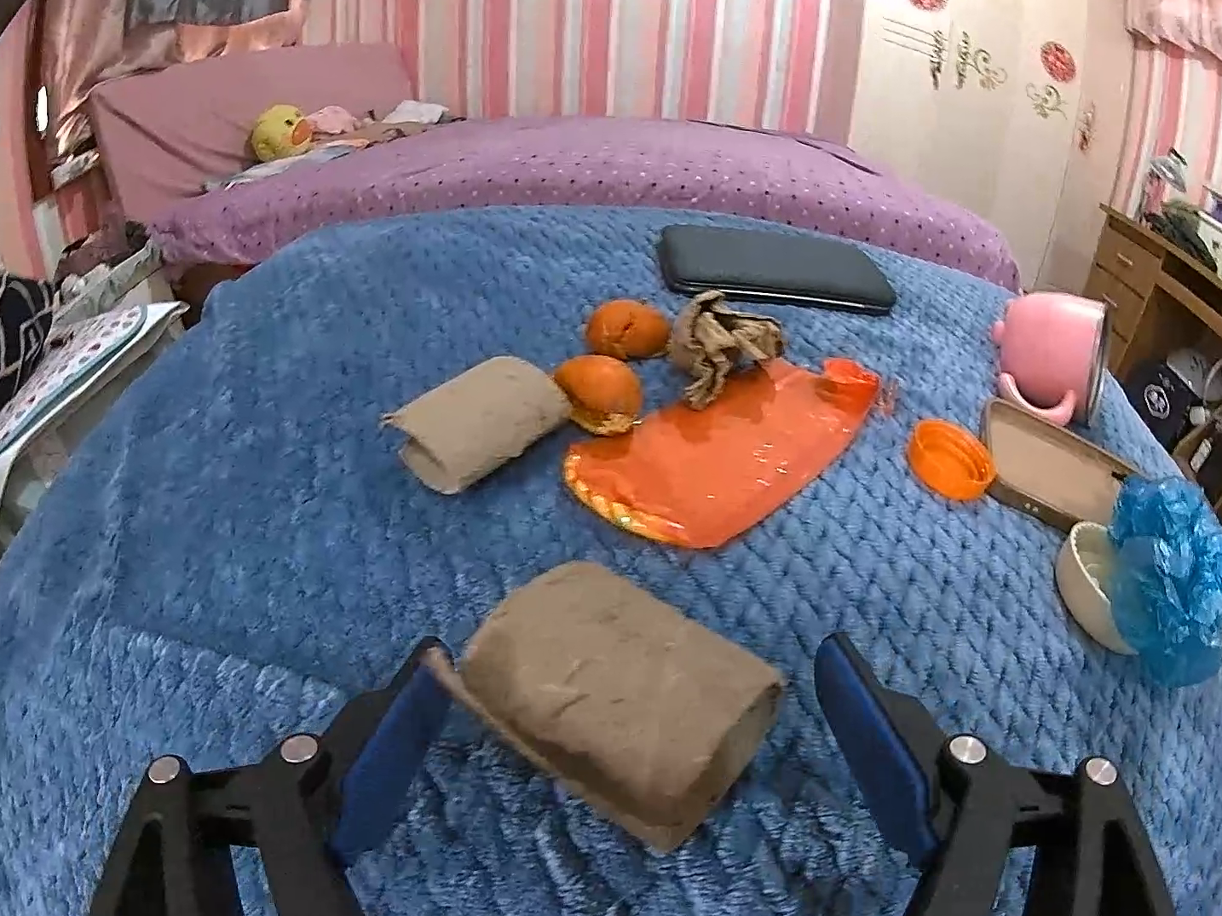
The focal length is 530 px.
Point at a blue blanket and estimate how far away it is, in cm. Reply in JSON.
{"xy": [236, 560], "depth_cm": 14.0}
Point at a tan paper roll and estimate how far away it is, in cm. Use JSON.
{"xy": [482, 417], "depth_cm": 16.9}
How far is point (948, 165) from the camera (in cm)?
166.7
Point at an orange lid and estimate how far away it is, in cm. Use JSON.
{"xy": [946, 457], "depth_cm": 19.0}
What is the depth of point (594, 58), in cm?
195.8
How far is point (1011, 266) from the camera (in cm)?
77.8
